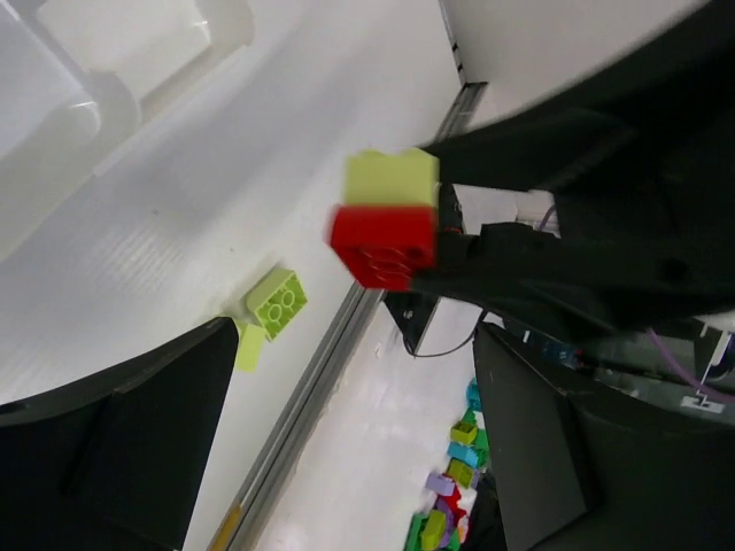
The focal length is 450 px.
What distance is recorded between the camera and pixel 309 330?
403 mm

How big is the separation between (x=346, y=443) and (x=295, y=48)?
0.369 meters

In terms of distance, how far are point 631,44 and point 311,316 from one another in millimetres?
495

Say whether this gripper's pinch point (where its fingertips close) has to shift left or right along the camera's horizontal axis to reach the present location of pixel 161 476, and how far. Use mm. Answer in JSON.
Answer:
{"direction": "left", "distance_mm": 40}

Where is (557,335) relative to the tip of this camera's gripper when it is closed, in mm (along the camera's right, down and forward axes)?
(83, 6, 32)

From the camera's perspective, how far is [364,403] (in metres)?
0.485

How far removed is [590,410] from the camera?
0.075m

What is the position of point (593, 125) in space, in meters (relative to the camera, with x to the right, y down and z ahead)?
(0.080, -0.054, 0.158)

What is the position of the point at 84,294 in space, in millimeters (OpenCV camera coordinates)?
(-152, 8, 241)

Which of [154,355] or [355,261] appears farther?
[355,261]

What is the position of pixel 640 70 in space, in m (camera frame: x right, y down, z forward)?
(0.088, -0.068, 0.144)

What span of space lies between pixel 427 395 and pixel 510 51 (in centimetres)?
47.8

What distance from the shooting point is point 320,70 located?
0.370 m

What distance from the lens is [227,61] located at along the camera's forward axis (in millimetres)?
246

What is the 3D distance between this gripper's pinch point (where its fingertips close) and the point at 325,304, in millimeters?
269

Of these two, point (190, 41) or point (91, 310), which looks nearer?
point (91, 310)

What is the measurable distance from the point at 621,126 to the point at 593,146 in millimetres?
12

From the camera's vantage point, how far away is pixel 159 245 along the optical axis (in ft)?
0.896

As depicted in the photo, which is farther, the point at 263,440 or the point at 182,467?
the point at 263,440

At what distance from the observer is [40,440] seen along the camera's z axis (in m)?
0.063

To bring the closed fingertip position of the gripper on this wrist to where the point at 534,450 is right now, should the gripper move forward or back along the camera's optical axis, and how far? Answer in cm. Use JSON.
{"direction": "back", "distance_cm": 5.7}

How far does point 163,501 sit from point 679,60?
18.7cm

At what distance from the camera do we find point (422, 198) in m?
0.152

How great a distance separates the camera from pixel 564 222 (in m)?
0.198

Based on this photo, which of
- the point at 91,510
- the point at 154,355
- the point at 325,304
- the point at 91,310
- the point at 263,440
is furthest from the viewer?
the point at 325,304

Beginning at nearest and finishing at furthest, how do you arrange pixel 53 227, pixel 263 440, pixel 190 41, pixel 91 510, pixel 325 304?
1. pixel 91 510
2. pixel 53 227
3. pixel 190 41
4. pixel 263 440
5. pixel 325 304

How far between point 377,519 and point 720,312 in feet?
1.686
